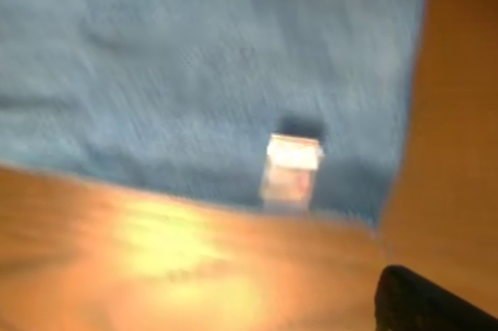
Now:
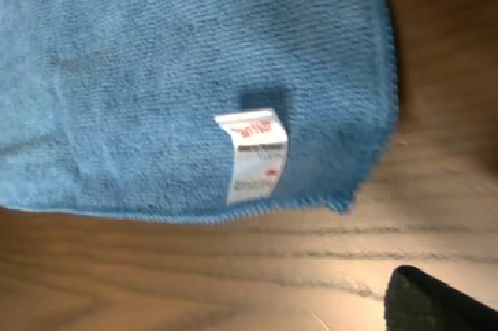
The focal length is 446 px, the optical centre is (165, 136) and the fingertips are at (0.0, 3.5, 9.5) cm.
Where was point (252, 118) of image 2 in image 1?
[298, 140]
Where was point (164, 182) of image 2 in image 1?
[191, 168]
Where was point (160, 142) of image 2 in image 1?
[195, 136]
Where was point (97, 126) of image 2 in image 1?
[129, 106]
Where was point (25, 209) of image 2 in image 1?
[8, 163]
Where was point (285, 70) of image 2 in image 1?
[331, 110]
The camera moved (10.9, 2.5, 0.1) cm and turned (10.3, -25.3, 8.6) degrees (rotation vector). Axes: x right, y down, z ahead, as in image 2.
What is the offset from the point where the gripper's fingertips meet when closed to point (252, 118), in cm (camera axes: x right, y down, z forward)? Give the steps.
Match in image 1: (298, 140)
Lens distortion: small
With the camera's turn undone = (298, 140) rotated by (-10.3, 25.3, -8.6) degrees = (576, 191)
Disparity in x = 576 - 252 = 324 px
Pixels from centre = 576 - 165 = 411 px
Depth = (focal length * move right - pixels from centre * move ahead) / disparity = (446 * 10.9 - 411 * 0.1) / 324 = (4861.4 - 41.1) / 324 = 4820.3 / 324 = 14.9 cm
Right of the camera = (x - centre x) * depth / focal length = (252 - 165) * 14.9 / 446 = 2.9 cm
Down from the camera = (y - centre y) * depth / focal length = (118 - 136) * 14.9 / 446 = -0.6 cm
Offset = (right, down, depth) - fingertips = (2.9, -0.6, 14.9) - (0.0, 3.5, 9.5) = (2.9, -4.1, 5.4) cm
Is that point where the fingertips would close? no
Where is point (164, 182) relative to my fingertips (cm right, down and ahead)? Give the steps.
Match in image 1: (191, 168)
Lens distortion: small
With the camera's turn undone = (191, 168) rotated by (-10.3, 25.3, -8.6) degrees = (425, 240)
Disparity in x = 425 - 164 = 261 px
Pixels from centre = 425 - 165 = 260 px
Depth = (focal length * move right - pixels from centre * move ahead) / disparity = (446 * 10.9 - 260 * 0.1) / 261 = (4861.4 - 26) / 261 = 4835.4 / 261 = 18.5 cm
Right of the camera = (x - centre x) * depth / focal length = (164 - 165) * 18.5 / 446 = 0.0 cm
Down from the camera = (y - centre y) * depth / focal length = (182 - 136) * 18.5 / 446 = 1.9 cm
Offset = (right, down, depth) - fingertips = (0.0, 1.9, 18.5) - (0.0, 3.5, 9.5) = (0.0, -1.6, 9.0) cm
Is that point where the fingertips would close? no
